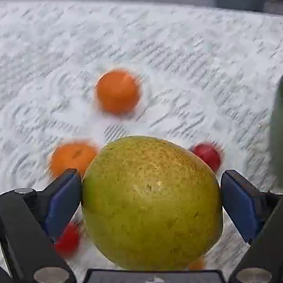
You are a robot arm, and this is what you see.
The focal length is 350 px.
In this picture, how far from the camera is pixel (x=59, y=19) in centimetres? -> 48.5 centimeters.
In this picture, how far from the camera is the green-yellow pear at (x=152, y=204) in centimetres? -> 12.9 centimeters.
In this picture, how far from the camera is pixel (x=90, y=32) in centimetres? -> 47.5 centimeters.
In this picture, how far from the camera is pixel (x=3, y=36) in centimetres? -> 43.7 centimeters.
